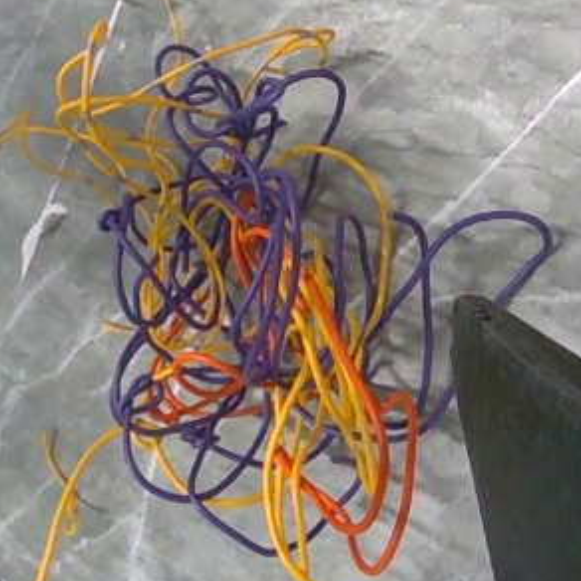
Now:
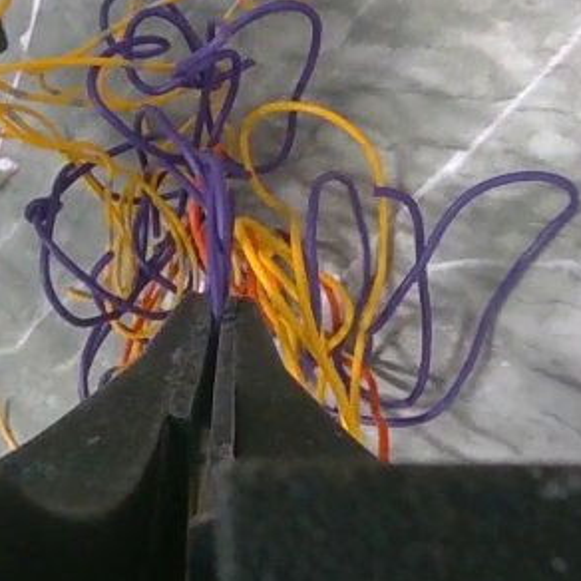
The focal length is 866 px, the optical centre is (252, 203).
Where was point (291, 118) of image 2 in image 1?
[315, 162]
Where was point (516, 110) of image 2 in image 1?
[499, 166]
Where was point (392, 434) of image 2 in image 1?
[387, 452]
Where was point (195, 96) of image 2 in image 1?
[236, 145]
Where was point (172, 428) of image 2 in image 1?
on the gripper
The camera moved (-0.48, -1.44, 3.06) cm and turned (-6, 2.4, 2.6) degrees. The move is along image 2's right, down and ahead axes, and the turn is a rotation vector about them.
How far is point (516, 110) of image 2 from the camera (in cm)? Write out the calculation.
Match in image 1: (499, 166)
Lens distortion: small
Without the rotation = (499, 166) rotated by (6, -2.4, -2.6) degrees = (459, 65)
Disparity in x = 459 - 516 = -57 px
Pixels from centre = 459 - 252 = 207 px
Depth = (focal length * move right - pixels from centre * move ahead) / disparity = (866 * (-0.48) - 207 * 3.06) / (-57) = (-415.68 - 633.42) / (-57) = -1049.1 / (-57) = 18.4 cm
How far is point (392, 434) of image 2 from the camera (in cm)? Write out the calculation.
Match in image 1: (387, 452)
Lens distortion: small
Without the rotation = (387, 452) rotated by (6, -2.4, -2.6) degrees = (356, 350)
Disparity in y = 350 - 434 = -84 px
Pixels from centre = 350 - 203 = 147 px
Depth = (focal length * move down - pixels from centre * move ahead) / disparity = (866 * (-1.44) - 147 * 3.06) / (-84) = (-1247.04 - 449.82) / (-84) = -1696.86 / (-84) = 20.2 cm
